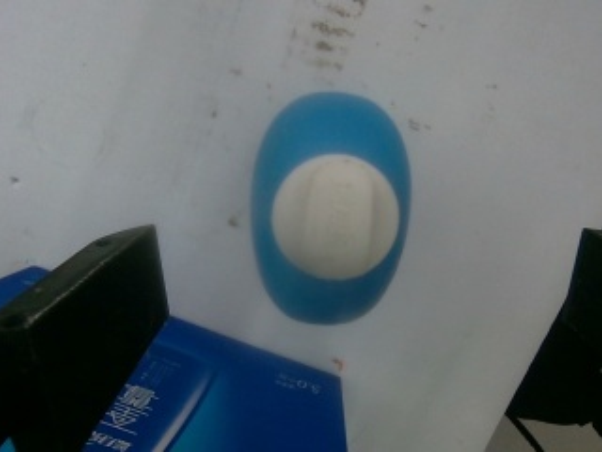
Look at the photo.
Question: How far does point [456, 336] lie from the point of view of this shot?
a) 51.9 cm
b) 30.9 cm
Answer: b

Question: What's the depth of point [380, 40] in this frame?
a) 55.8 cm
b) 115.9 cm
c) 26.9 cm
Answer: c

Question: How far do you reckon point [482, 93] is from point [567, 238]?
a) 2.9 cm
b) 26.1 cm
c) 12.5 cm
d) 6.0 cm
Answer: c

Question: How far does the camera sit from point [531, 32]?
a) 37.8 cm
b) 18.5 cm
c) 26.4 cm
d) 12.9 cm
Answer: c

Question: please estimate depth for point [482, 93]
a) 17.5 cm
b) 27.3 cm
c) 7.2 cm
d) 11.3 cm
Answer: b

